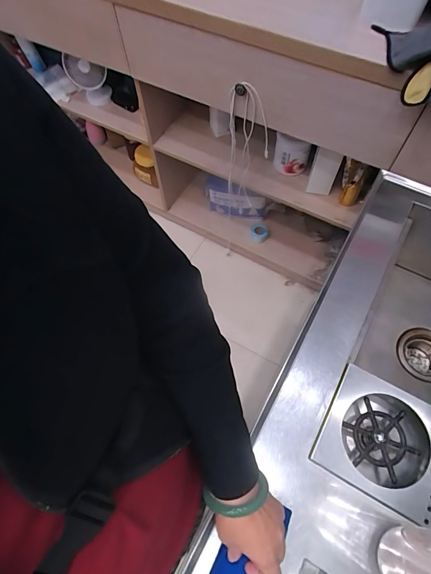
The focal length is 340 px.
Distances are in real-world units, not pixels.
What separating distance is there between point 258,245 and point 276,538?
1076 mm

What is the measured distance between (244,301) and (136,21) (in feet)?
3.229

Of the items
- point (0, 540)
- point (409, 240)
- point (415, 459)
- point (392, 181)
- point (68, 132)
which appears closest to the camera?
point (0, 540)

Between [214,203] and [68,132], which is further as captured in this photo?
[214,203]

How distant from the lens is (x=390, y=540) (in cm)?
40.9

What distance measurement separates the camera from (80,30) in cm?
89.6

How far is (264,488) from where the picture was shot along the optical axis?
0.363m

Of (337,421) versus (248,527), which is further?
(337,421)

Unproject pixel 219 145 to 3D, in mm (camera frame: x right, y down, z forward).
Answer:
(12, -450, 1086)

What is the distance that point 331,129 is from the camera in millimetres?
751

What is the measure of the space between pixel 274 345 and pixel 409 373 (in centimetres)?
72.2

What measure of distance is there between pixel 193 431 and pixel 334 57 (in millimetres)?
642

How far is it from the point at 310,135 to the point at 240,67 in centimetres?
22.5

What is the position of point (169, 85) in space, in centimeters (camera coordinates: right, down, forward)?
(-10.7, -46.4, 78.8)

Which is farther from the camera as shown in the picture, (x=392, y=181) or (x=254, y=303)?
(x=254, y=303)

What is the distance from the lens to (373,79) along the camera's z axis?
0.586m

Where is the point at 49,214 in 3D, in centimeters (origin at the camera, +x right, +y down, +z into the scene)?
(-12.0, -5.3, 24.8)

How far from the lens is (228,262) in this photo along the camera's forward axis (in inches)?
55.79

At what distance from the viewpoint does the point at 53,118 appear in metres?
0.197

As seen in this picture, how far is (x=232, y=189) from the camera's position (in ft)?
4.090

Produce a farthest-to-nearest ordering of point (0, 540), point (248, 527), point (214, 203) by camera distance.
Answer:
point (214, 203)
point (248, 527)
point (0, 540)

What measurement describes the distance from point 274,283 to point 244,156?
516mm

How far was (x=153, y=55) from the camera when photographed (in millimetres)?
758
